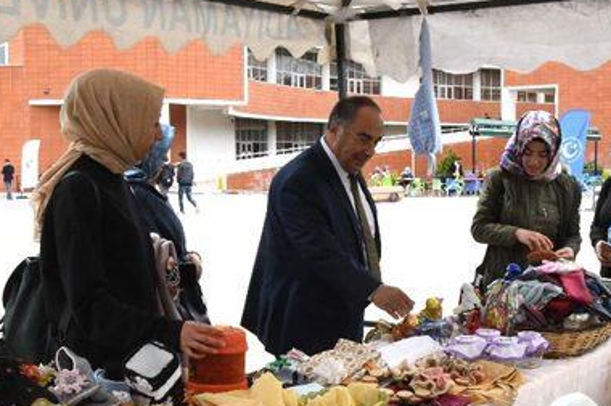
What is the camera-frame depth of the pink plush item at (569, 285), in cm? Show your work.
Edge pixels: (544, 262), (590, 304)
Real size parallel to the image plane ≈ 22.0 cm
Size in the image = √((590 - 544)² + (304 - 262)²) = 62 px
Focal length ≈ 870 px
Depth = focal length × real size / size in the image = 870 × 22.0 / 62 = 308.7 cm
